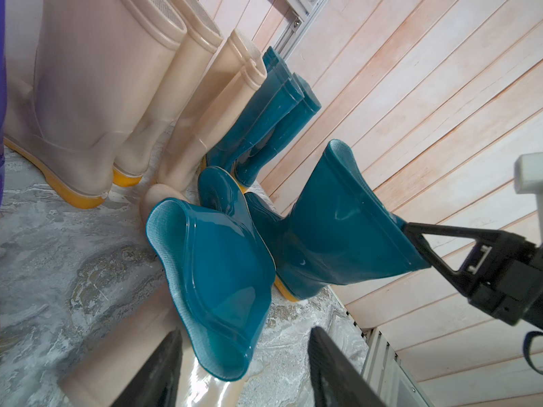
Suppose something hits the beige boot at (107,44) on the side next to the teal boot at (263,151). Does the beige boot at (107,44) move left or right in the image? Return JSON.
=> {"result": "left"}
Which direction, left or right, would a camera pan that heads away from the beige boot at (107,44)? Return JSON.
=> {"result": "right"}
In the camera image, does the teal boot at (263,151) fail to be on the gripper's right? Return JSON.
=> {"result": "no"}
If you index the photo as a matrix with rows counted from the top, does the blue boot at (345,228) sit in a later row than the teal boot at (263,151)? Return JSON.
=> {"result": "yes"}
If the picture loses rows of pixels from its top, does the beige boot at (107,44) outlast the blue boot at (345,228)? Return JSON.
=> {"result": "no"}
